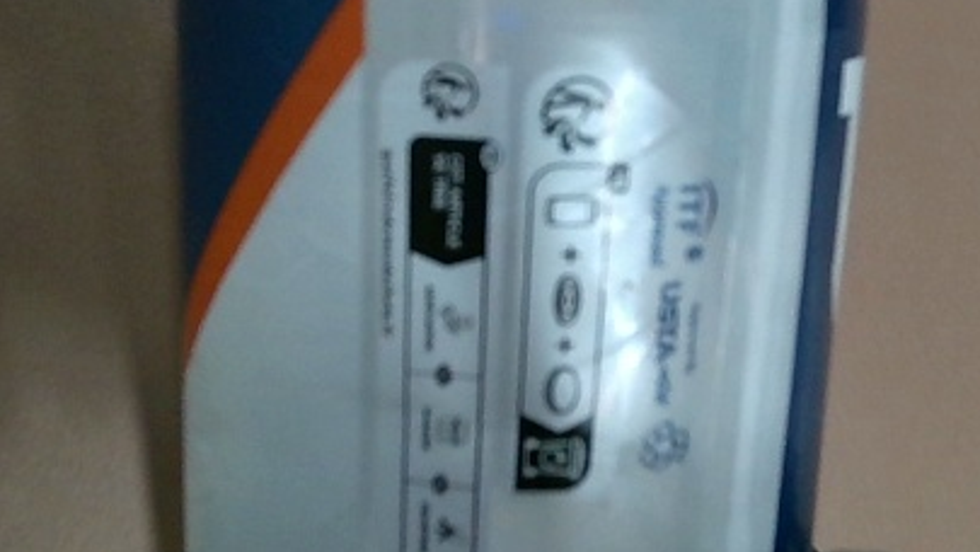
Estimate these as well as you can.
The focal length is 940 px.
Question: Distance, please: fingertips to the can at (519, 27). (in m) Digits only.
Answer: 0.110

